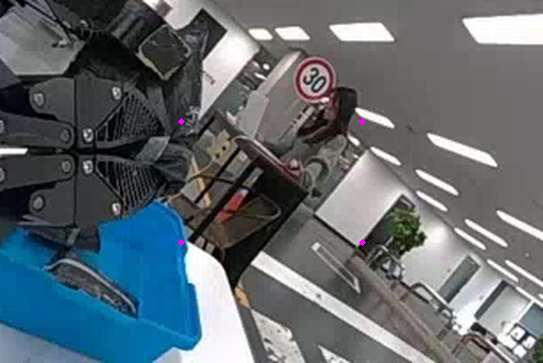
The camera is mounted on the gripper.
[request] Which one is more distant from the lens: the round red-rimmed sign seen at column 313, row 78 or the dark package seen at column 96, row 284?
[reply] The round red-rimmed sign
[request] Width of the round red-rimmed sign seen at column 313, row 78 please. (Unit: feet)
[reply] Roughly 1.4 feet
